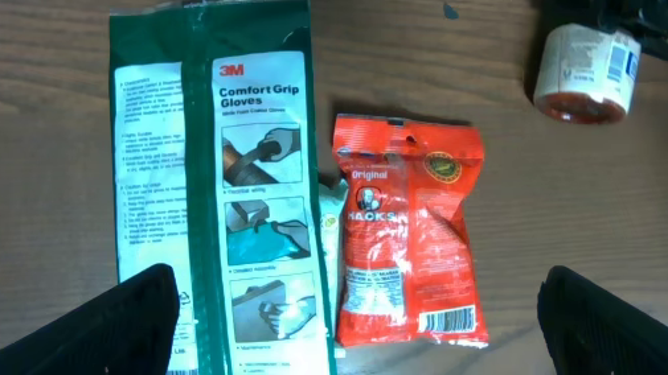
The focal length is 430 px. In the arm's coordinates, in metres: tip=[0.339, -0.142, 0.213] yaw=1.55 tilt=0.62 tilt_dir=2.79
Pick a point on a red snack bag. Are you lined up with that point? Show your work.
Red snack bag: at (410, 163)
Spot straight below the gripper: (289, 226)
Gap right in the image: about 0.083 m
Gap up in the image: about 0.042 m
Image right, in the arm's axes = (cos(yaw), sin(yaw)) = (cos(1.55), sin(1.55)) = (0.021, 1.000)
Image up, in the arm's axes = (-sin(yaw), cos(yaw)) = (-1.000, 0.021)
Move = gap right * image right + gap up * image up = 0.083 * (0.021, 1.000) + 0.042 * (-1.000, 0.021) = (-0.040, 0.084) m
Goal = tip + move = (0.339, -0.142) + (-0.040, 0.084) = (0.299, -0.058) m
Distance to move = sqrt((-0.040)^2 + 0.084^2) = 0.093 m
Lined up (within 0.02 m)? 0.093 >= 0.02, so no
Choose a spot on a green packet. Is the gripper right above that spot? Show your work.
Green packet: at (210, 56)
Spot straight below the gripper: (289, 226)
Gap right in the image: about -0.054 m
Gap up in the image: about 0.109 m
Image right, in the arm's axes = (cos(yaw), sin(yaw)) = (cos(1.55), sin(1.55)) = (0.021, 1.000)
Image up, in the arm's axes = (-sin(yaw), cos(yaw)) = (-1.000, 0.021)
Move = gap right * image right + gap up * image up = -0.054 * (0.021, 1.000) + 0.109 * (-1.000, 0.021) = (-0.110, -0.052) m
Goal = tip + move = (0.339, -0.142) + (-0.110, -0.052) = (0.229, -0.194) m
Distance to move = sqrt((-0.110)^2 + (-0.052)^2) = 0.122 m
Lined up (within 0.02 m)? 0.122 >= 0.02, so no
